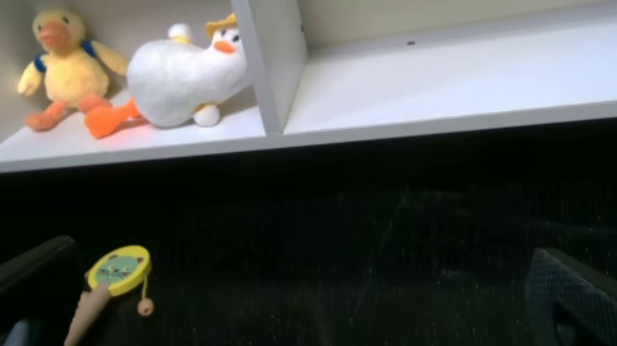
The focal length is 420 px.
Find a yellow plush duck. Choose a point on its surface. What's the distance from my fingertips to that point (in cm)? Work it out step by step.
Where the fingertips would meet: at (285, 244), depth ≈ 9.8 cm
Yellow plush duck: at (64, 65), depth ≈ 42.2 cm
Forward = object depth − fingertip depth = 42.2 − 9.8 = 32.4 cm
Right of the fingertips ≈ -22.3 cm
Down from the fingertips ≈ -8.5 cm
Distance = √(forward² + right² + down²) = √(32.4² + (-22.3)² + (-8.5)²) = 40.2 cm
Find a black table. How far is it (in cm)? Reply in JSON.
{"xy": [451, 204], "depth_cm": 31.9}
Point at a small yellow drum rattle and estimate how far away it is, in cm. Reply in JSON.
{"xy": [114, 278], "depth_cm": 32.0}
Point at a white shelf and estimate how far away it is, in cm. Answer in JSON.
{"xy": [488, 65], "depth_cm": 35.6}
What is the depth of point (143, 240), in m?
0.360
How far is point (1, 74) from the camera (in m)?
0.425
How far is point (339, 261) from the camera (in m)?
0.298
